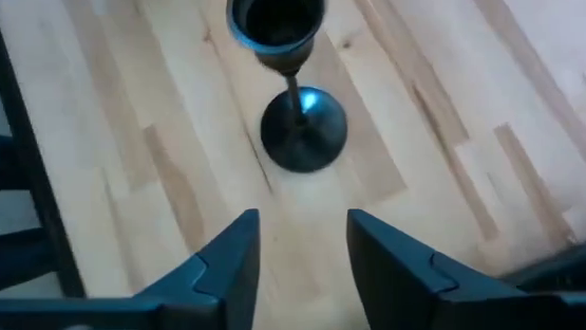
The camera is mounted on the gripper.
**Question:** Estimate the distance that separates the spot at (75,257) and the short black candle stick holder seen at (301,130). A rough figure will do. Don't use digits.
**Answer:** two hundred twenty-seven millimetres

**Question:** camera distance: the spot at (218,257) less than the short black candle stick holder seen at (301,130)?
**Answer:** yes

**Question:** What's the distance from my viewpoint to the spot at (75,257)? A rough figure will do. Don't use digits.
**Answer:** two hundred ninety-two millimetres

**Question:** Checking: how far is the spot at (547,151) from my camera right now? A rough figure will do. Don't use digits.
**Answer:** two hundred fifty-two millimetres

